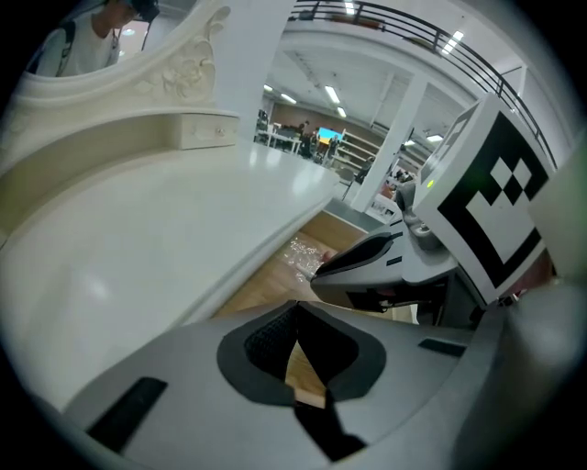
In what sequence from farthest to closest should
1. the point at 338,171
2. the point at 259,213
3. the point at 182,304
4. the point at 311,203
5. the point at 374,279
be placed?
the point at 338,171
the point at 311,203
the point at 259,213
the point at 374,279
the point at 182,304

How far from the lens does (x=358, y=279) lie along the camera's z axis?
0.306ft

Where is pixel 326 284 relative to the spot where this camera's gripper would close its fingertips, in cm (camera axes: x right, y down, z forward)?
(2.0, -0.7, 0.8)

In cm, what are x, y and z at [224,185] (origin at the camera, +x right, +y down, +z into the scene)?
(-8.7, -5.6, 15.3)

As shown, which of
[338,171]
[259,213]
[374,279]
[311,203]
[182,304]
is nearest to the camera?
[182,304]

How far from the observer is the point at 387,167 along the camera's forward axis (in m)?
1.76

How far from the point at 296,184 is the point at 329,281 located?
158mm

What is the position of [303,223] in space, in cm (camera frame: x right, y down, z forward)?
(0.8, -1.0, 16.1)

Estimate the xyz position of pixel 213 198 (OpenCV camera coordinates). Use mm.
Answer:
(-85, -34, 128)

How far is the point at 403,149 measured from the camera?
1597 millimetres

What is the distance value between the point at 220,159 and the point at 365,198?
242.5cm

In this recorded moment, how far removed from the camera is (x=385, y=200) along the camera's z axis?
2483mm

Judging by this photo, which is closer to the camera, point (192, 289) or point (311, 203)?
point (192, 289)

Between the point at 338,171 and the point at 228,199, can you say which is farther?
the point at 338,171

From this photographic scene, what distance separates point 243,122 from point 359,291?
0.69 m

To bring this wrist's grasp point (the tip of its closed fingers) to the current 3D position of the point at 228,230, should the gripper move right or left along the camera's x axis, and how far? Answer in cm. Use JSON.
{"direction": "left", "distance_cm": 6.1}

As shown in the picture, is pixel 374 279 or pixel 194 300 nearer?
pixel 194 300

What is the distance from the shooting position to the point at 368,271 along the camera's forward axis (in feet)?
0.30

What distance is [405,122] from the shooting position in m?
1.32

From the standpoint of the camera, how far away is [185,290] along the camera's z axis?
6.1cm

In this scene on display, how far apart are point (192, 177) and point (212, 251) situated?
132 millimetres

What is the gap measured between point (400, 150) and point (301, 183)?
7.641ft

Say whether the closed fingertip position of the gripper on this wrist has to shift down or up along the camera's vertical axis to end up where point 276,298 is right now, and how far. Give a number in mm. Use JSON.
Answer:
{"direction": "down", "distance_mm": 54}

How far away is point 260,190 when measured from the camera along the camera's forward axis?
0.17 meters

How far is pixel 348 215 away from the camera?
218.4 cm

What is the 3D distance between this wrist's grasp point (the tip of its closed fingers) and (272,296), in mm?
123

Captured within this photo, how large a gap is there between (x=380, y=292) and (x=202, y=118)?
40.0cm
